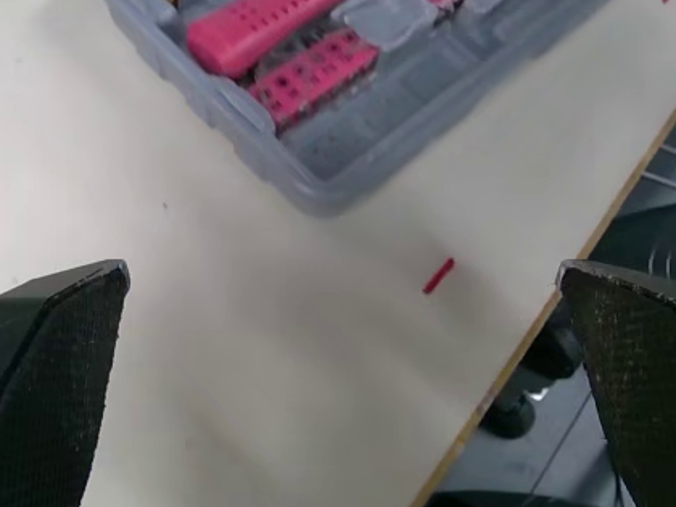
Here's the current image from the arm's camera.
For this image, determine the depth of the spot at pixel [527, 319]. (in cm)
Roughly 21.2 centimetres
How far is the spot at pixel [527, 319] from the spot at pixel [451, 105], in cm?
Roughly 7.5 centimetres
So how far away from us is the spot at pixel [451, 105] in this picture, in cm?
Roughly 21.4 centimetres
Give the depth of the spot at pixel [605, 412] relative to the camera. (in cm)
Roughly 9.6 centimetres
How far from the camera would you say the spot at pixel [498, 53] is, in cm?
Roughly 22.5 centimetres
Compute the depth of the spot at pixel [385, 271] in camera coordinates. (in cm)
Roughly 20.3 centimetres
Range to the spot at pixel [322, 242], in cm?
Roughly 20.0 centimetres
